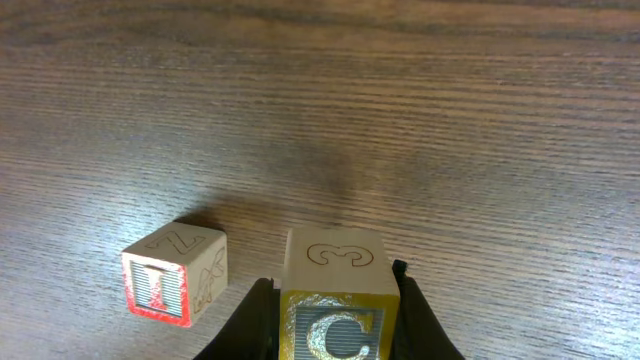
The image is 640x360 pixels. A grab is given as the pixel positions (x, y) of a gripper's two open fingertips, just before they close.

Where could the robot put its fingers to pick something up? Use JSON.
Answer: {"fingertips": [[188, 186], [195, 326]]}

